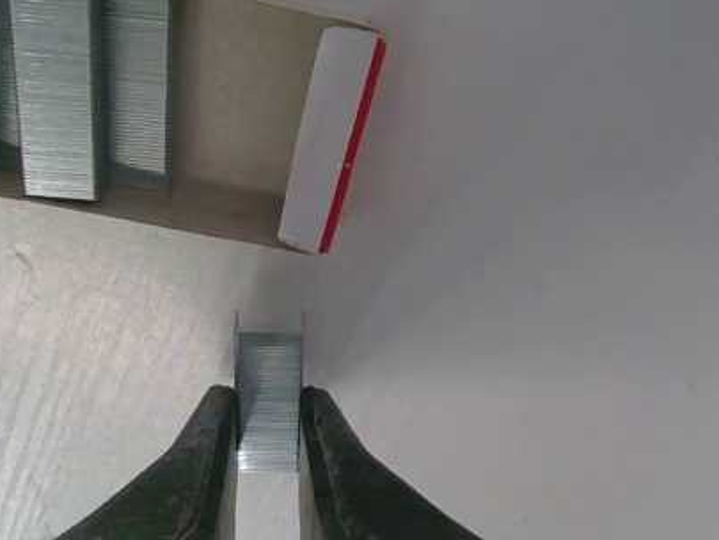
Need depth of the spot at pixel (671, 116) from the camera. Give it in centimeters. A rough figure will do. 14 centimeters from the camera.
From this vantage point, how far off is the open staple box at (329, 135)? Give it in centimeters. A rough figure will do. 12 centimeters or so.
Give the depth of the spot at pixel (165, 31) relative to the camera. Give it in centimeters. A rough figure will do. The spot at pixel (165, 31) sits about 12 centimeters away.
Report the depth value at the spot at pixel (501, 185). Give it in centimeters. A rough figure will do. I'd estimate 14 centimeters.
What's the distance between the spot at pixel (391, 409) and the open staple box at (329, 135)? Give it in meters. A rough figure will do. My estimate is 0.06 meters.
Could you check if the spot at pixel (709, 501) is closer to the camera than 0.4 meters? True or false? true
